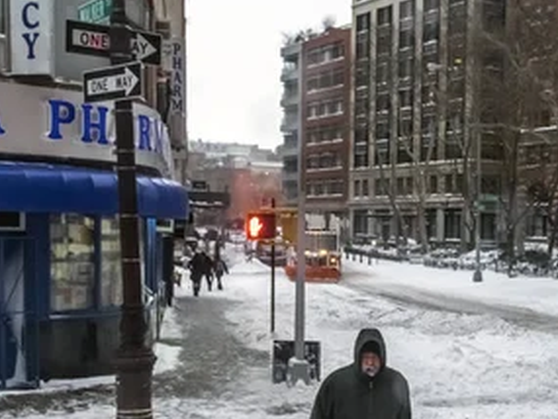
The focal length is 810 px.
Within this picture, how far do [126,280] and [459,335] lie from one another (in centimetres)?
1168

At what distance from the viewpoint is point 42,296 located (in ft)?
38.5

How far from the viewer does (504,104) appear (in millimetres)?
41207

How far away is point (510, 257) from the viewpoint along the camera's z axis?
135 ft

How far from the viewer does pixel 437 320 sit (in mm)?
20571

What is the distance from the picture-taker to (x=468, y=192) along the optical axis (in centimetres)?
4998

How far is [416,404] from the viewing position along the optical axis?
10.8 m

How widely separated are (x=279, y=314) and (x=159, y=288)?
359 cm

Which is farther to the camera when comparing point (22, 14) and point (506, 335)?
point (506, 335)

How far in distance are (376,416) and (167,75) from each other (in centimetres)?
1634

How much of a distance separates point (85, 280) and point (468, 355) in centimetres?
711

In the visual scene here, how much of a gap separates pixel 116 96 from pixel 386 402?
3.75 m

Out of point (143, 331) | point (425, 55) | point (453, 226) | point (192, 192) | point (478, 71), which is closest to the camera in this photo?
point (143, 331)

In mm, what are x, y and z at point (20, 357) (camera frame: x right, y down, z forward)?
(-3587, 2069, 11437)

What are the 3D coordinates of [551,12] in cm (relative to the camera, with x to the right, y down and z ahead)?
(1170, -842, 3492)

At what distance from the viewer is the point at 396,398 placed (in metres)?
5.23

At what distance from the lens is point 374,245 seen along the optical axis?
65910mm

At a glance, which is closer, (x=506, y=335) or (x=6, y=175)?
(x=6, y=175)

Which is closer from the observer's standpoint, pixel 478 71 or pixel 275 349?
pixel 275 349

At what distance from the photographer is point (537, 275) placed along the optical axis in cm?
3634

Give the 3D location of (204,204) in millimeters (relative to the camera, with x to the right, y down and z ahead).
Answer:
(-2253, -125, 25139)

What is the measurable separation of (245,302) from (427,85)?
36599mm

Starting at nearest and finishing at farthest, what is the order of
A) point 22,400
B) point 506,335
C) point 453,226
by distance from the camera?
point 22,400
point 506,335
point 453,226
